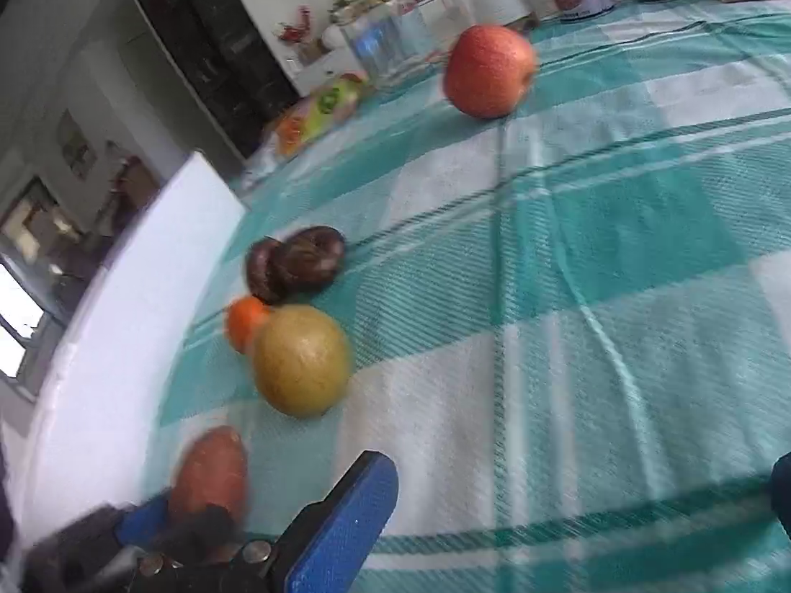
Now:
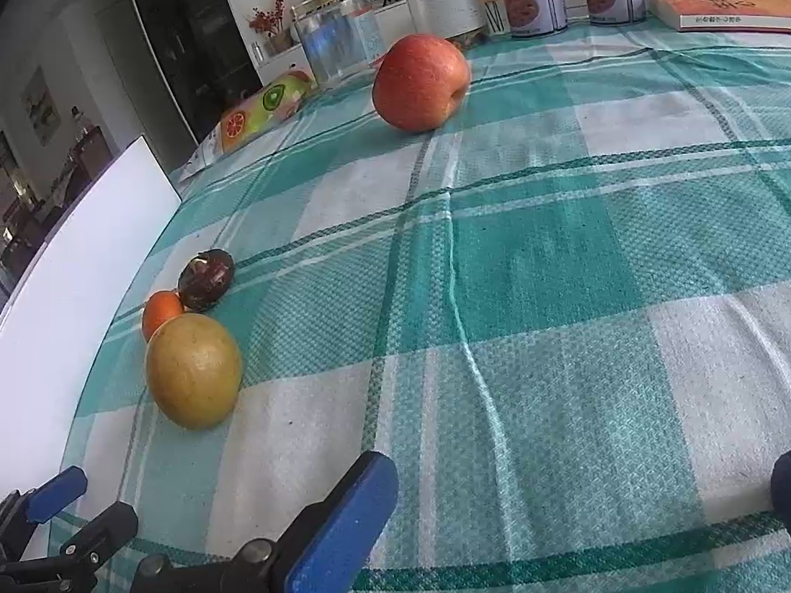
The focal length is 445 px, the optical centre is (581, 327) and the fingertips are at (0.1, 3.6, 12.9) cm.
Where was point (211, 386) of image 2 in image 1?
[323, 371]
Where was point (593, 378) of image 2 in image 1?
[710, 327]
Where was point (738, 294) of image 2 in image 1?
out of view
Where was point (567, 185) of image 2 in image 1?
[654, 156]
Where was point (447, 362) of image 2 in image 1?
[568, 324]
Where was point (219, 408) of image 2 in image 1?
[330, 392]
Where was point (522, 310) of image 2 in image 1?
[633, 272]
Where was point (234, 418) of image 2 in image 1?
[347, 401]
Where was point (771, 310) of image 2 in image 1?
out of view
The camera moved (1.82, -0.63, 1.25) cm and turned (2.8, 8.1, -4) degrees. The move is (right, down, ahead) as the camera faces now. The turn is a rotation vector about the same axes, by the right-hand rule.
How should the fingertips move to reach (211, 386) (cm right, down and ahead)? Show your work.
In image 1: (323, 371)
Lens distortion: too large to triangulate
Depth by eye ≈ 12.9 cm
Right of the camera ≈ -14.6 cm
Down from the camera ≈ 2.4 cm
Offset = (right, down, depth) - fingertips = (-14.6, 2.4, 12.9) - (0.1, 3.6, 12.9) = (-14.7, -1.2, 0.0) cm
If I closed now, would that point be between the fingertips? no
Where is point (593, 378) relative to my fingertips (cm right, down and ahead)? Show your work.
In image 1: (710, 327)
Lens distortion: too large to triangulate
Depth by eye ≈ 13.5 cm
Right of the camera = (x - centre x) * depth / focal length = (593 - 581) * 13.5 / 445 = 0.4 cm
Down from the camera = (y - centre y) * depth / focal length = (378 - 327) * 13.5 / 445 = 1.5 cm
Offset = (right, down, depth) - fingertips = (0.4, 1.5, 13.5) - (0.1, 3.6, 12.9) = (0.3, -2.1, 0.6) cm
If I closed now, would that point be between the fingertips? no
